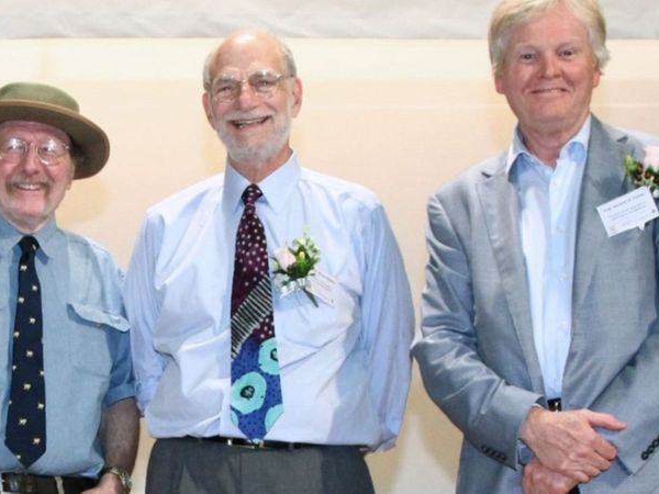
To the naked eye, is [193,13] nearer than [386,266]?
No

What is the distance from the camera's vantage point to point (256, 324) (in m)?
3.35

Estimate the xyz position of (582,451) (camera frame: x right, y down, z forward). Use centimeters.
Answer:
(56, 45, 294)

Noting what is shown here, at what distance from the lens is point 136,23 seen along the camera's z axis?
186 inches

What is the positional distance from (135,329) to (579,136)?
128 cm

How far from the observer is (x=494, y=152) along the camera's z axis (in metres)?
4.74

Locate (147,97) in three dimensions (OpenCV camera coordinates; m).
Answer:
(-0.64, -0.53, 4.68)

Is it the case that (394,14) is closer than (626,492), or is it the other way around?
(626,492)

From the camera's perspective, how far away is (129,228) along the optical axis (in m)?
4.67

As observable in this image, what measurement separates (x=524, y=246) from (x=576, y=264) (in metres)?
0.15

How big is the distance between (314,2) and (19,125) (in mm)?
1542

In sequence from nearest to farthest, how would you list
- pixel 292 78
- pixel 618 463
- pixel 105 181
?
pixel 618 463
pixel 292 78
pixel 105 181

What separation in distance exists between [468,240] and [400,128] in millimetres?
1483

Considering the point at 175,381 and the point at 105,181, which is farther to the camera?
the point at 105,181

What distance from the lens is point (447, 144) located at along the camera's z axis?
4.74 metres

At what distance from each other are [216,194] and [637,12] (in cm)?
203

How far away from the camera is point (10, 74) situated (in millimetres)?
4651

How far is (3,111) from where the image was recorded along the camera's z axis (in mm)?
3495

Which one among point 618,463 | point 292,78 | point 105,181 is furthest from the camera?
point 105,181

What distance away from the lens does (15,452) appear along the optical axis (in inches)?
128

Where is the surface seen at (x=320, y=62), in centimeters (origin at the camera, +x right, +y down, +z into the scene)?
(-3, -66, 474)

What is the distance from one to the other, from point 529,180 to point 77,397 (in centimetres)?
127

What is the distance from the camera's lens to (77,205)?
470 cm
